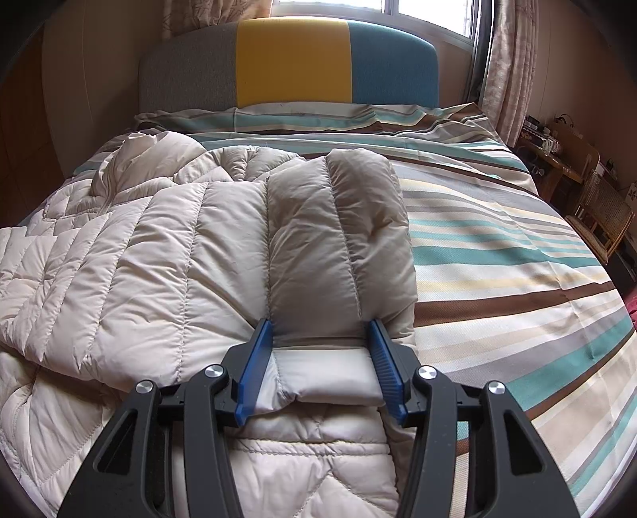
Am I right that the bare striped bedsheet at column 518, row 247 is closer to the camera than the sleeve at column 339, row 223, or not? No.
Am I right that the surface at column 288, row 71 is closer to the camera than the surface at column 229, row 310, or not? No.
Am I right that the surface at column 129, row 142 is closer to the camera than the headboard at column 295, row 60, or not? Yes.
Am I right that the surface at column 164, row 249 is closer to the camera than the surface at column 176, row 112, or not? Yes.
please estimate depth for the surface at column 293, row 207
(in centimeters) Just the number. 12.8
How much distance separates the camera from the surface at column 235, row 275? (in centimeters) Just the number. 11.3
